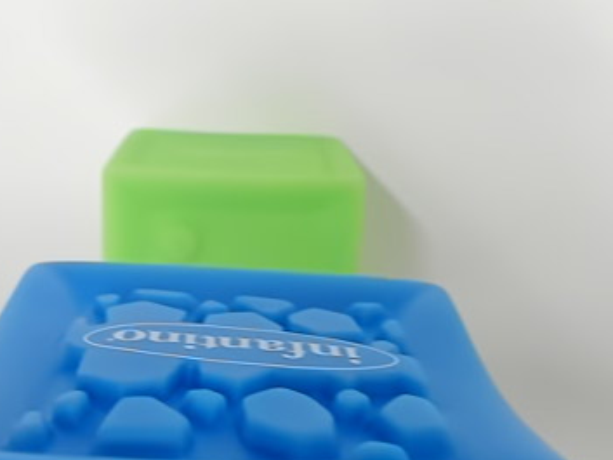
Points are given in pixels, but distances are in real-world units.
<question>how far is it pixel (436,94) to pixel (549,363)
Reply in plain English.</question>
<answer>My estimate is 8.1cm.</answer>
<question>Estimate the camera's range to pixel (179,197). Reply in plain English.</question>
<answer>The camera is 17.4cm from pixel (179,197).</answer>
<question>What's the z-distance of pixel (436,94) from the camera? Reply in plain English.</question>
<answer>It's about 22.7cm away.</answer>
